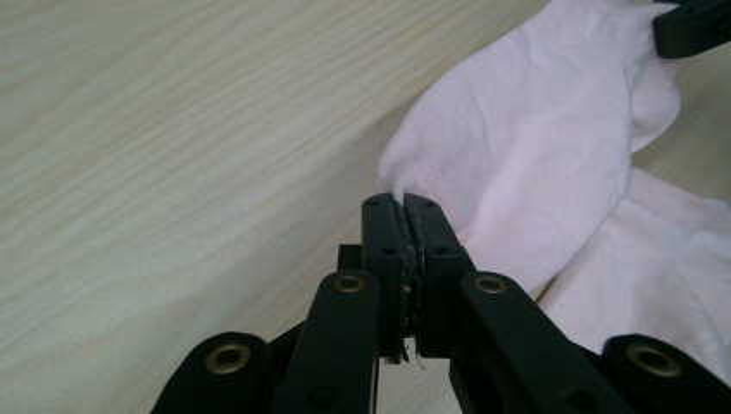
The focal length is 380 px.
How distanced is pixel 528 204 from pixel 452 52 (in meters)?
0.140

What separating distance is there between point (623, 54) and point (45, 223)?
0.809 ft

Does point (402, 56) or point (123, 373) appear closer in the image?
point (123, 373)

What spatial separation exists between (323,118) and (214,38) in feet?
0.248

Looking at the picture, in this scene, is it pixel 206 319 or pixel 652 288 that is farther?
pixel 652 288

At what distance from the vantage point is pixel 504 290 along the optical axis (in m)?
0.071

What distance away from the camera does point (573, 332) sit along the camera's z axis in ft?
0.551

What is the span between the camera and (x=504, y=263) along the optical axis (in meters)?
0.112

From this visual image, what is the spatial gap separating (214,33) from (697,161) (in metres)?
0.290

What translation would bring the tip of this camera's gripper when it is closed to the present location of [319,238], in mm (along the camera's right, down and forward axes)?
(-30, 7, 55)

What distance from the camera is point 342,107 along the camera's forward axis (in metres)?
0.197

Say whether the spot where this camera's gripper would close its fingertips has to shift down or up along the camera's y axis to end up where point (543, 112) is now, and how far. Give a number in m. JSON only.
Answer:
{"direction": "up", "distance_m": 0.041}

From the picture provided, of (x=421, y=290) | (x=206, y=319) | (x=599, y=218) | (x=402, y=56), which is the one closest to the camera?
(x=421, y=290)

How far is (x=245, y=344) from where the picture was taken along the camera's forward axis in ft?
0.202

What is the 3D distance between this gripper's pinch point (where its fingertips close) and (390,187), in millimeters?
16

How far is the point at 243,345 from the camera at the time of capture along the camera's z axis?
0.201ft

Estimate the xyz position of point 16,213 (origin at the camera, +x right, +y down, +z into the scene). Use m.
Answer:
(-0.143, 0.002, 0.153)

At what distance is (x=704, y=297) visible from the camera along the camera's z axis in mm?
181

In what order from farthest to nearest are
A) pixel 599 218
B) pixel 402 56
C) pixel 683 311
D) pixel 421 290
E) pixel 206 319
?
pixel 402 56 > pixel 683 311 > pixel 206 319 > pixel 599 218 > pixel 421 290

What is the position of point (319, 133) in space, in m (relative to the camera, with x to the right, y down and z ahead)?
(-0.023, -0.037, 0.189)

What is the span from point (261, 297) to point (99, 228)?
0.243 ft

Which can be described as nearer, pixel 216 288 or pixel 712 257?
pixel 216 288

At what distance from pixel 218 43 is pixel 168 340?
0.494 ft

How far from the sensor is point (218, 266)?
158mm

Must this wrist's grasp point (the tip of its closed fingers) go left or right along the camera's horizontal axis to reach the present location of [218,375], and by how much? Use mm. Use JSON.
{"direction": "left", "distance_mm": 32}

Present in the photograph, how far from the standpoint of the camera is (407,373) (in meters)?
0.153

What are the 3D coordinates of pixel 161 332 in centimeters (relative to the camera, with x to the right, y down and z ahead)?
(-8.0, 4.9, 14.5)
